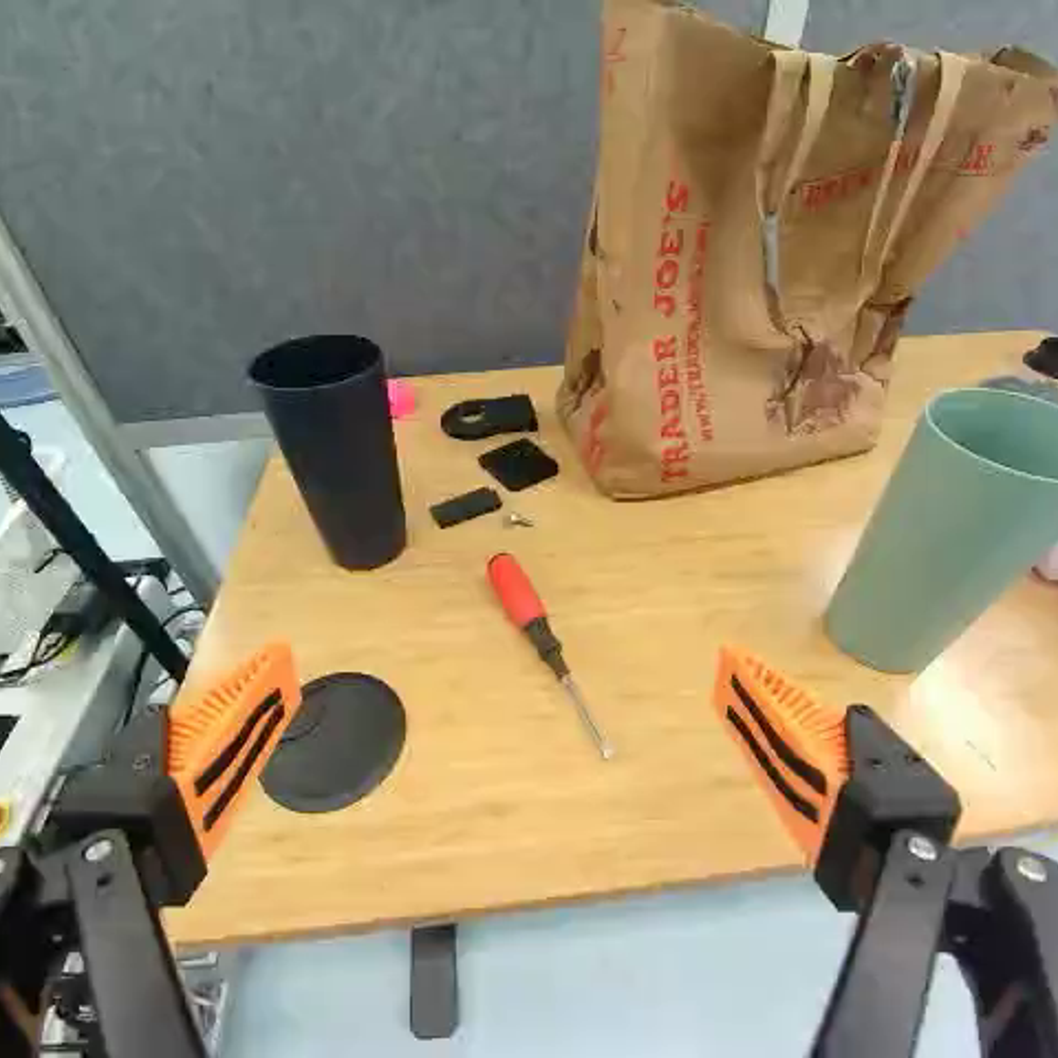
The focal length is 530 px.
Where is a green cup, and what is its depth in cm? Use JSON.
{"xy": [970, 530], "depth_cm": 26.4}
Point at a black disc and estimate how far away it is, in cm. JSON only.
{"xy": [336, 746], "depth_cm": 32.8}
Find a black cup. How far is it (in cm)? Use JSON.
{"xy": [336, 455], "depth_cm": 36.3}
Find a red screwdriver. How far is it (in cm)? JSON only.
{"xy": [530, 616], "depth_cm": 37.7}
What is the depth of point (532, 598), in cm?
38.4
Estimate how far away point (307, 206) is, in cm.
59.3
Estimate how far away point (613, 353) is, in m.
0.415
